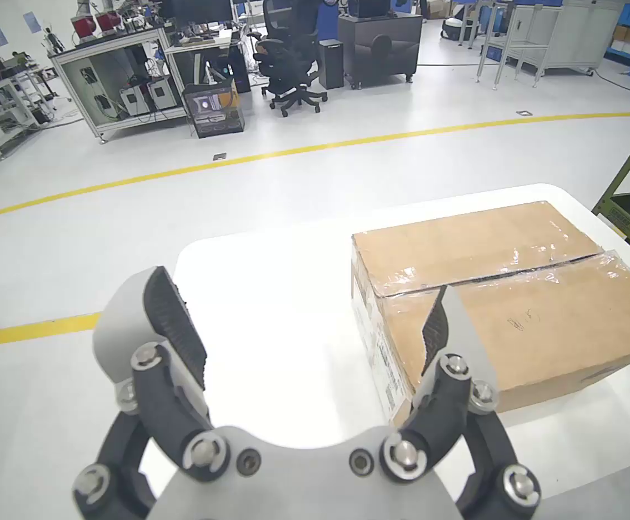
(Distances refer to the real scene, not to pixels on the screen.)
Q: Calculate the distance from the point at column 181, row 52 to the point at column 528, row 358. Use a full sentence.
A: Measured in 3D, the distance from the point at column 181, row 52 to the point at column 528, row 358 is 3.42 m.
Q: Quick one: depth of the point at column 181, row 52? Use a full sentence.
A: From where the picture was taken, the point at column 181, row 52 is about 2.51 m away.
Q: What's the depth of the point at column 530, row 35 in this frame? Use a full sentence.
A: From the lens, the point at column 530, row 35 is about 3.03 m away.
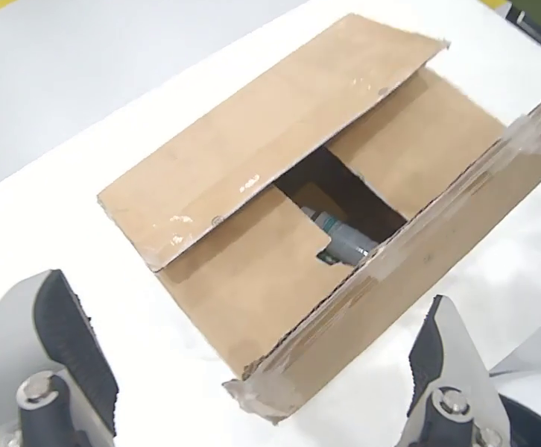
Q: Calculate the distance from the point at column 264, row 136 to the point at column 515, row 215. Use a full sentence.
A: Measured in 3D, the distance from the point at column 264, row 136 to the point at column 515, row 215 is 0.35 m.
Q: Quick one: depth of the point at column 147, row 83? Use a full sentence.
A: From where the picture was taken, the point at column 147, row 83 is about 1.47 m away.
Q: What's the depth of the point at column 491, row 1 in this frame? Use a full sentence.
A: From the lens, the point at column 491, row 1 is about 1.61 m away.
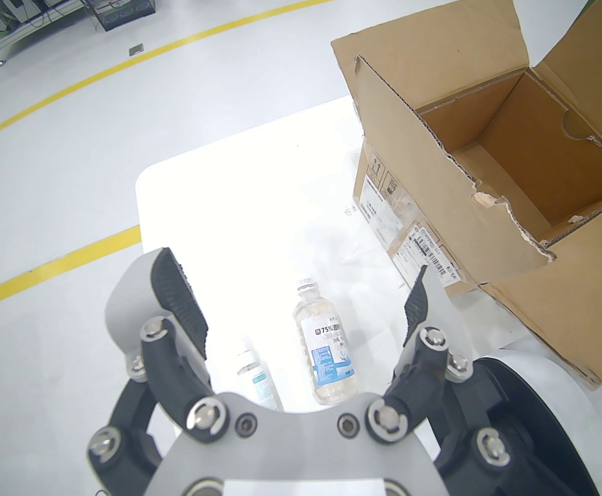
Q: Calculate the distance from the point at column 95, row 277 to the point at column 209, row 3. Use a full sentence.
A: Measured in 3D, the distance from the point at column 95, row 277 to the point at column 209, row 3 is 2.62 m.
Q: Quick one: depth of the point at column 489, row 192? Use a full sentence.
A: From where the picture was taken, the point at column 489, row 192 is about 0.45 m away.
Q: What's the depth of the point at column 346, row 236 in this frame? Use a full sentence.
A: From the lens, the point at column 346, row 236 is about 0.45 m away.
